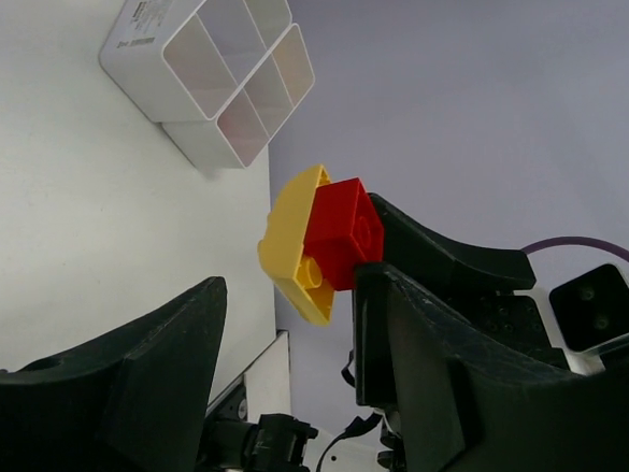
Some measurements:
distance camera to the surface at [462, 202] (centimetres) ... 71.0
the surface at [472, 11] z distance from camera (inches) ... 25.9
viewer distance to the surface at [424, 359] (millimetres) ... 94
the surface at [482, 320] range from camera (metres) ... 0.224
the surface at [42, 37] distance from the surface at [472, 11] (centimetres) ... 60.2
